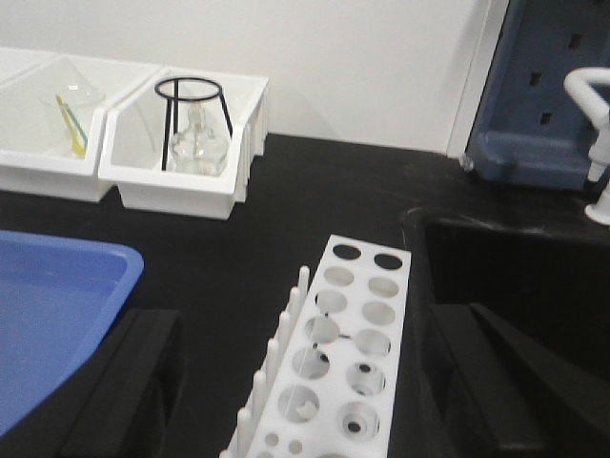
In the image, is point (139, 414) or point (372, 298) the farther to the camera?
point (372, 298)

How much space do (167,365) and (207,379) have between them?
1.010 feet

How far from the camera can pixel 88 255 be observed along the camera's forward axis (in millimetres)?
459

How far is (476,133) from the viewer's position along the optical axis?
717 mm

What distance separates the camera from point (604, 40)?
63.2 cm

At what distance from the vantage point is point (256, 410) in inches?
11.18

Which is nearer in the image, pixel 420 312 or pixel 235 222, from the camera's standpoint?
pixel 420 312

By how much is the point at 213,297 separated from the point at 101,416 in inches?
15.37

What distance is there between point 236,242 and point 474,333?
17.68 inches

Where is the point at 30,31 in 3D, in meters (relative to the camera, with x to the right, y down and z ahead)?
(-0.427, -0.285, 0.740)

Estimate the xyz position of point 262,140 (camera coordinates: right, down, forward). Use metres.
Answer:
(-0.063, -0.112, 0.709)

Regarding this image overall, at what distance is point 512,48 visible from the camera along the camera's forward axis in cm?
64.9

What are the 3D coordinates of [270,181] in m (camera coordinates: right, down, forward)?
(-0.047, -0.046, 0.652)

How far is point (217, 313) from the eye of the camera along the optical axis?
1.457 ft

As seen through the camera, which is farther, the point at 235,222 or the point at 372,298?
the point at 235,222

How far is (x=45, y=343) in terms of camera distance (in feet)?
1.315

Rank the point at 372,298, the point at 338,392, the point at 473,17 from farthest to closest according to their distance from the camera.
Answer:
the point at 473,17, the point at 372,298, the point at 338,392

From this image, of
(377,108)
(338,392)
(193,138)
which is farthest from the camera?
(377,108)

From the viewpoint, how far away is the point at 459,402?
0.295 ft

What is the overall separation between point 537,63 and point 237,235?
474 millimetres

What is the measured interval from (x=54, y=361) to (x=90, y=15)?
0.546 m

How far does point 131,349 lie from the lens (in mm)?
96

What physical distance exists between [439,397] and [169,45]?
0.731 m
